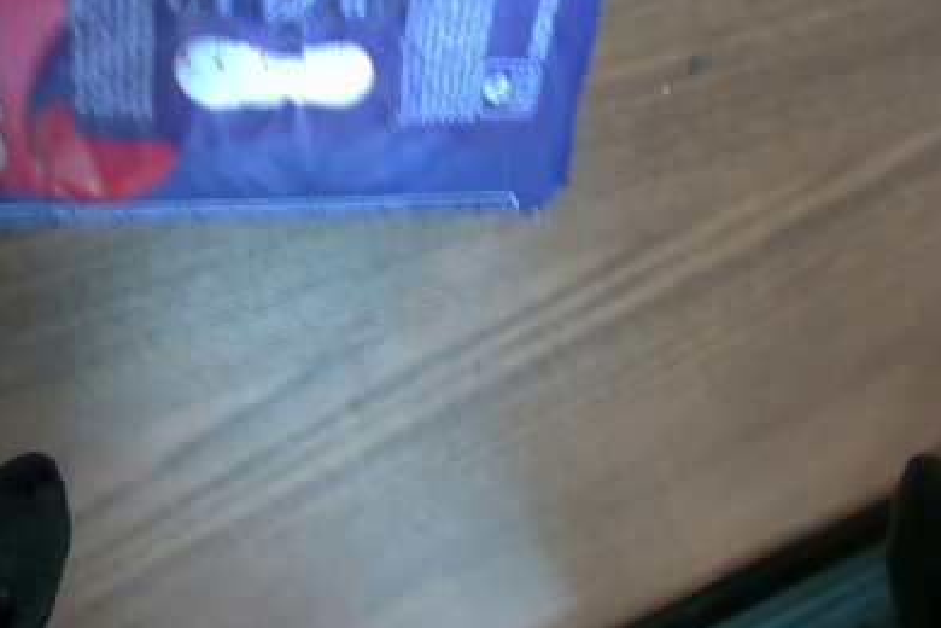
Should someone push the pack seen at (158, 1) leftward, as the camera sees it, to bring it within the gripper's reach?
no

Which side of the photo is the pack on, left or right?
left

